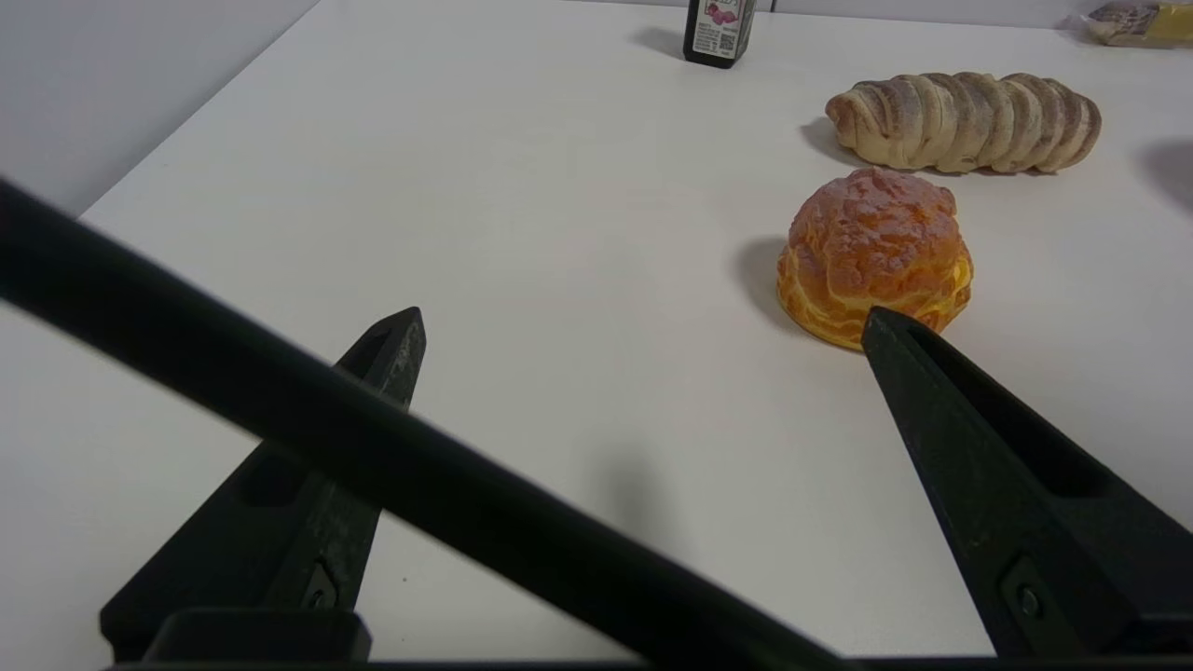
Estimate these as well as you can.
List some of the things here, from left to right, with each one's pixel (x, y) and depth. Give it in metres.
round brown bread bun: [868, 238], 0.215 m
twisted bread loaf: [962, 122], 0.327 m

